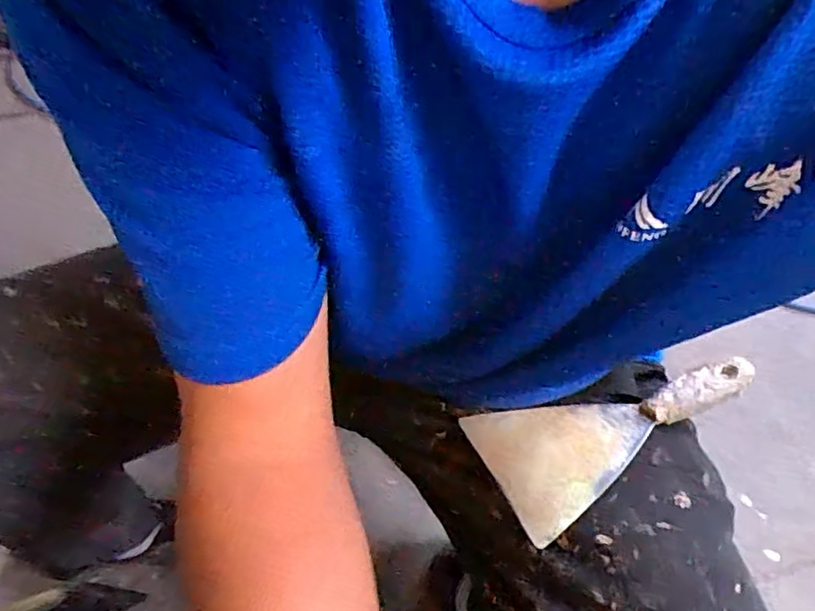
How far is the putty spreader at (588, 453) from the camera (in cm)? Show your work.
Opposite edges: (507, 503), (745, 358)
Real size: about 19.6 cm
Size in pixels = sqrt((745 - 507)^2 + (503 - 358)^2) = 279 px
Focal length: about 580 px
Distance from the camera = focal length * real size / size in pixels = 580 * 19.6 / 279 = 40.7 cm
